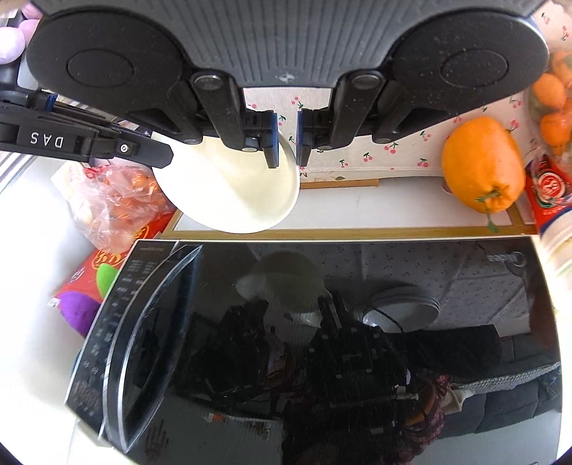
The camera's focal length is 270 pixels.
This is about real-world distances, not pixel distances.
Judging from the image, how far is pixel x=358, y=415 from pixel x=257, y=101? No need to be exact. 30 centimetres
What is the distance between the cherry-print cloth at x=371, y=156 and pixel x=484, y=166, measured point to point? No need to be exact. 14 centimetres
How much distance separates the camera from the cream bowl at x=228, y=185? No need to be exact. 21 centimetres
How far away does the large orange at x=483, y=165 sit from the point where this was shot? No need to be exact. 18 centimetres
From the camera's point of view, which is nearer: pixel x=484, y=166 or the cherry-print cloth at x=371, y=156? pixel x=484, y=166
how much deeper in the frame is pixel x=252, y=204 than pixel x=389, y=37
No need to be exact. 17 centimetres
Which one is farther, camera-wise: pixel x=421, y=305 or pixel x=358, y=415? pixel x=421, y=305
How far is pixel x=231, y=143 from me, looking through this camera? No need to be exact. 10 centimetres
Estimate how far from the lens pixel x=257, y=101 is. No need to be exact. 27 centimetres
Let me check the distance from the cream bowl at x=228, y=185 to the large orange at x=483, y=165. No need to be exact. 22 centimetres
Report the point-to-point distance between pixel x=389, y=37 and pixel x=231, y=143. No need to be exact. 7 centimetres
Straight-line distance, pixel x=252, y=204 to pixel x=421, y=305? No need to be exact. 15 centimetres
